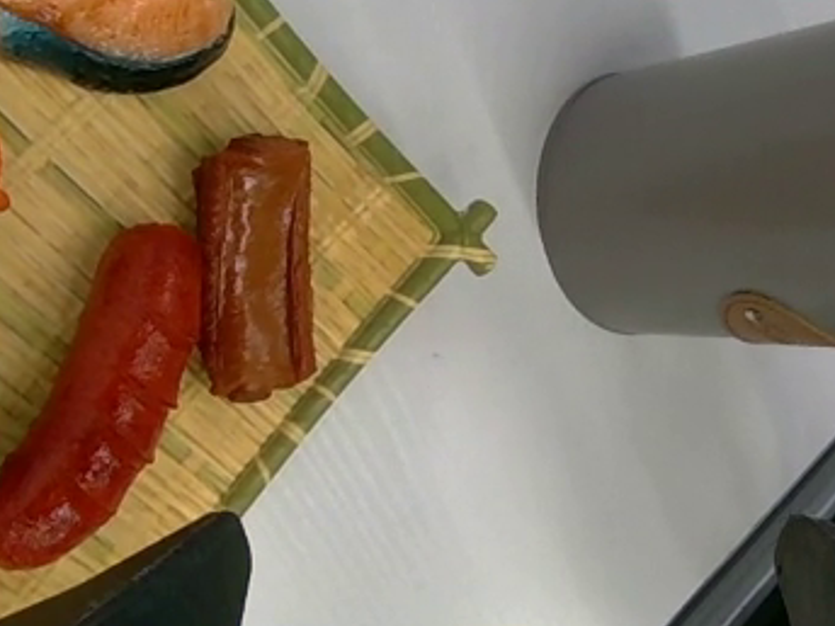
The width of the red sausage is 1.1 inches.
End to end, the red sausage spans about 3.7 inches.
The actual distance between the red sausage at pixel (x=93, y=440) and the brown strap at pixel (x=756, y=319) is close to 7.9 inches.
